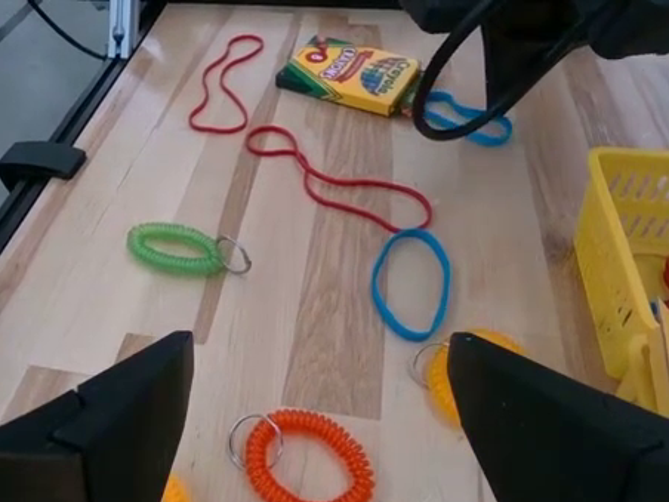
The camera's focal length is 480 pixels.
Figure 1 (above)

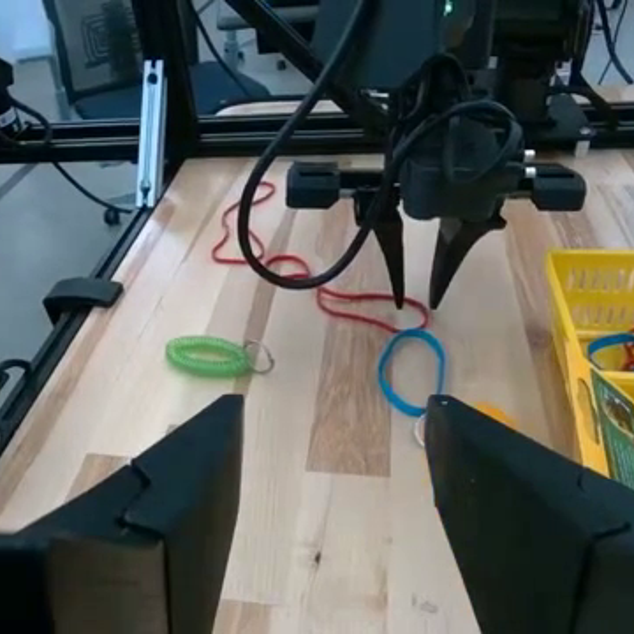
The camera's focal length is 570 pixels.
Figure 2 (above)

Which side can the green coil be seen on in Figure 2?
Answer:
left
